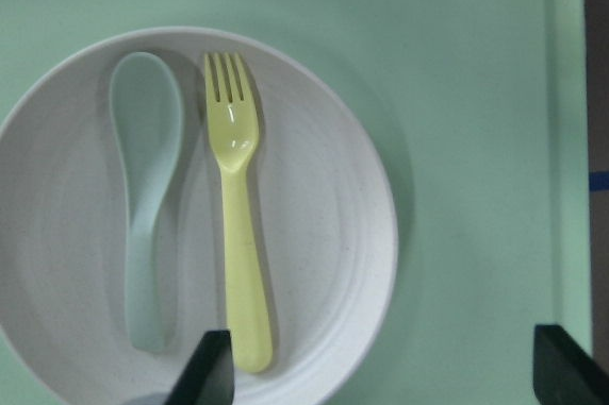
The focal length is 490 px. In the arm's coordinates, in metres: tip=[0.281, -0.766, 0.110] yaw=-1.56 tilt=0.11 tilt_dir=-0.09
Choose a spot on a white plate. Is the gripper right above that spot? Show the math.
White plate: pixel (325, 218)
Spot straight below the gripper: (367, 281)
Error right in the image ≈ -0.021 m
Error up in the image ≈ 0.029 m
Image right, in the arm's axes = (cos(yaw), sin(yaw)) = (cos(-1.56), sin(-1.56)) = (0.011, -1.000)
Image up, in the arm's axes = (-sin(yaw), cos(yaw)) = (1.000, 0.011)
Move = error right × image right + error up × image up = -0.021 × (0.011, -1.000) + 0.029 × (1.000, 0.011) = (0.029, 0.021) m
Goal = tip + move = (0.281, -0.766) + (0.029, 0.021) = (0.310, -0.745) m
Length of the move = √(0.029² + 0.021²) = 0.036 m
Lined up (within 0.02 m)? 0.036 ≥ 0.02, so no
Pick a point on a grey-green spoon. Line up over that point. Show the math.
Grey-green spoon: pixel (145, 96)
Spot straight below the gripper: (367, 281)
Error right in the image ≈ -0.106 m
Error up in the image ≈ 0.091 m
Image right, in the arm's axes = (cos(yaw), sin(yaw)) = (cos(-1.56), sin(-1.56)) = (0.011, -1.000)
Image up, in the arm's axes = (-sin(yaw), cos(yaw)) = (1.000, 0.011)
Move = error right × image right + error up × image up = -0.106 × (0.011, -1.000) + 0.091 × (1.000, 0.011) = (0.090, 0.107) m
Goal = tip + move = (0.281, -0.766) + (0.090, 0.107) = (0.371, -0.659) m
Length of the move = √(0.090² + 0.107²) = 0.140 m
Lined up before moving (within 0.02 m)? 0.140 ≥ 0.02, so no
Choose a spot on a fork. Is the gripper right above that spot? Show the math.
Fork: pixel (230, 105)
Spot straight below the gripper: (367, 281)
Error right in the image ≈ -0.064 m
Error up in the image ≈ 0.086 m
Image right, in the arm's axes = (cos(yaw), sin(yaw)) = (cos(-1.56), sin(-1.56)) = (0.011, -1.000)
Image up, in the arm's axes = (-sin(yaw), cos(yaw)) = (1.000, 0.011)
Move = error right × image right + error up × image up = -0.064 × (0.011, -1.000) + 0.086 × (1.000, 0.011) = (0.085, 0.065) m
Goal = tip + move = (0.281, -0.766) + (0.085, 0.065) = (0.366, -0.701) m
Length of the move = √(0.085² + 0.065²) = 0.107 m
Lined up (within 0.02 m)? 0.107 ≥ 0.02, so no
